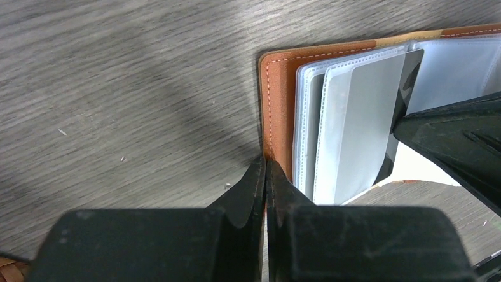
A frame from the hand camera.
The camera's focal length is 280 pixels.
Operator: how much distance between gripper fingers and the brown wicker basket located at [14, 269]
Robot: Approximately 0.127m.
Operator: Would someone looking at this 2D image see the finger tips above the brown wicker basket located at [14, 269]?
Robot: Yes.
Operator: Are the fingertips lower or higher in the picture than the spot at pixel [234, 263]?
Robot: Higher.
